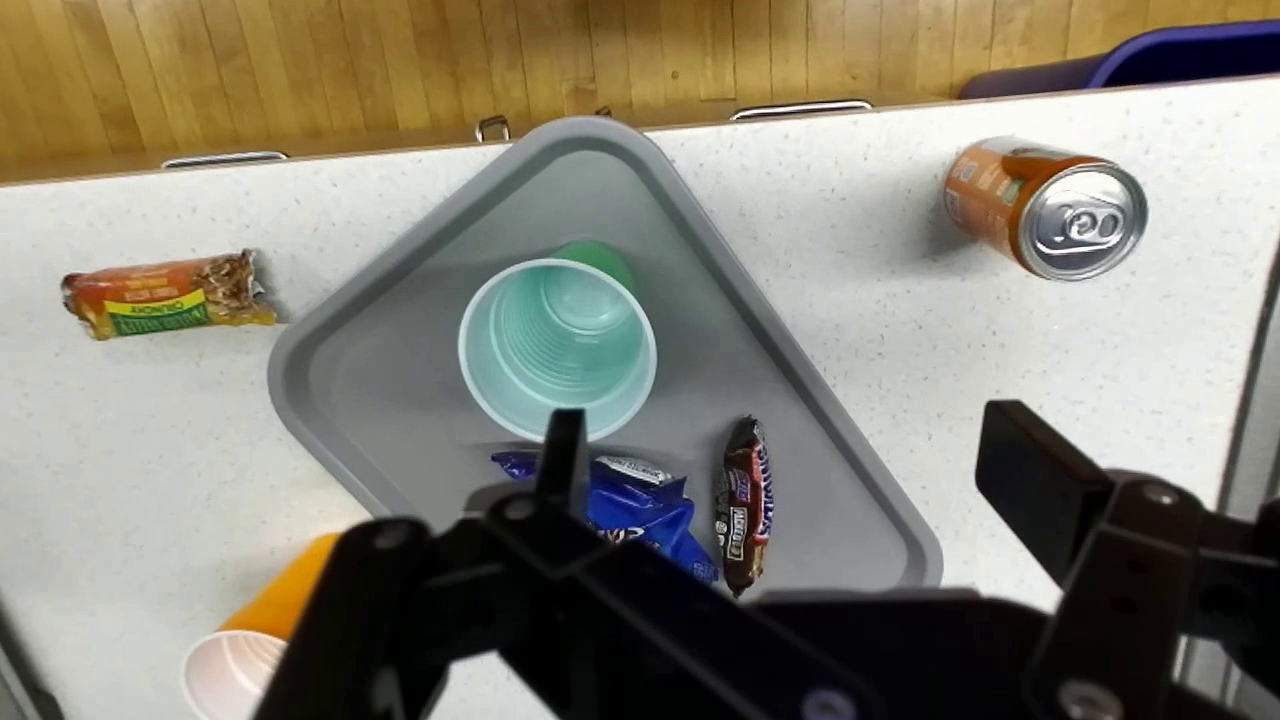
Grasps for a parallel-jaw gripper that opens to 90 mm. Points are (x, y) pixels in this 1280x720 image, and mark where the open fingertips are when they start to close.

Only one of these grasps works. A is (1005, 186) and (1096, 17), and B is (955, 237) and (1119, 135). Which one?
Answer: B

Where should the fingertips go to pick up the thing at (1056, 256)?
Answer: [[1006, 282], [1094, 131]]

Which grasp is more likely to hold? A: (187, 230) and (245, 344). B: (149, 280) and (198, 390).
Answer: A

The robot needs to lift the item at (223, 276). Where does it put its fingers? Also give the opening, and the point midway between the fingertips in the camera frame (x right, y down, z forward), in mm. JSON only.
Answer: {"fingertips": [[159, 244], [195, 336]], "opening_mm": 61, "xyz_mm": [-296, -38, 461]}

